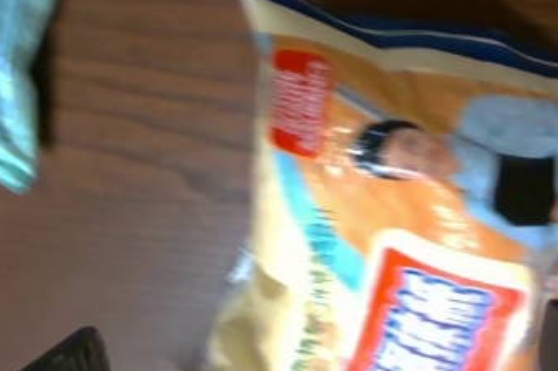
Q: Does the hand show up to the right of the yellow snack packet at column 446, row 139 in the frame? Return a boolean.
A: False
Q: Will the fingertips go beyond the yellow snack packet if the gripper is pushed forward 5.4 inches? Return a boolean.
A: True
